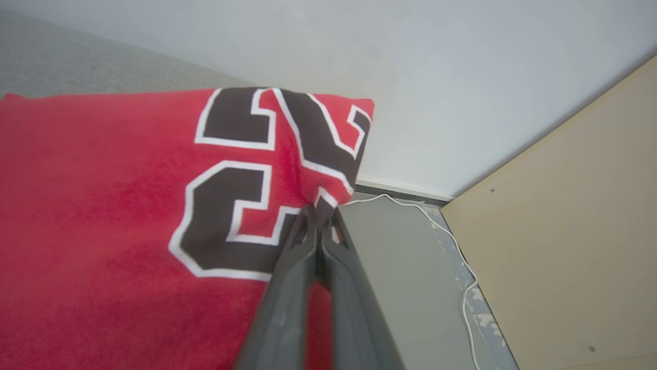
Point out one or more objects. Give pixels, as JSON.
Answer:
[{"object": "garment", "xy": [102, 206]}]

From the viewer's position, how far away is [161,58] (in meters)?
0.21

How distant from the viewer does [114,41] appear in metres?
0.19

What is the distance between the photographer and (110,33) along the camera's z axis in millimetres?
196
